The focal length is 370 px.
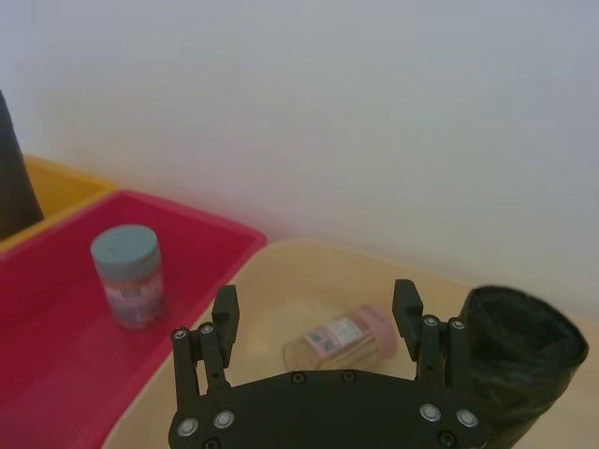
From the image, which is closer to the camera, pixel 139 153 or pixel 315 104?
pixel 315 104

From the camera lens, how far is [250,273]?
0.985ft

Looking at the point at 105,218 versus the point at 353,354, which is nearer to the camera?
the point at 353,354

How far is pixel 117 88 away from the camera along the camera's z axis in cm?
38.2

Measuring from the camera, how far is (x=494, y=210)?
0.286 meters

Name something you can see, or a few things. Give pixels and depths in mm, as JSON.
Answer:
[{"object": "upright teal-lidded jar", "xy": [129, 277], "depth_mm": 282}, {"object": "tan bottle", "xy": [341, 335], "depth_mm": 244}]

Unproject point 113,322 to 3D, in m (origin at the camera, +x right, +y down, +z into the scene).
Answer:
(-0.166, 0.087, 0.322)

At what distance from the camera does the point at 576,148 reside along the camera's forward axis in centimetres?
24.2

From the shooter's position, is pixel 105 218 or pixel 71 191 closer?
pixel 105 218

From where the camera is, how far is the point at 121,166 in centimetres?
43.7

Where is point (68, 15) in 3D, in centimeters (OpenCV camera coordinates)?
(-23.0, -20.7, 36.0)

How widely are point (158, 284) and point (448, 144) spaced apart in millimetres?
258

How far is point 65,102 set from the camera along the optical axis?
421 millimetres

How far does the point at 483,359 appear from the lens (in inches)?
6.21

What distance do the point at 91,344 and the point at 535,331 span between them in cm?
31.6

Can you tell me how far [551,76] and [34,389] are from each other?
1.363ft

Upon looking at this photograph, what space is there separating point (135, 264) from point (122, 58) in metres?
0.218

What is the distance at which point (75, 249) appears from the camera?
34.1cm
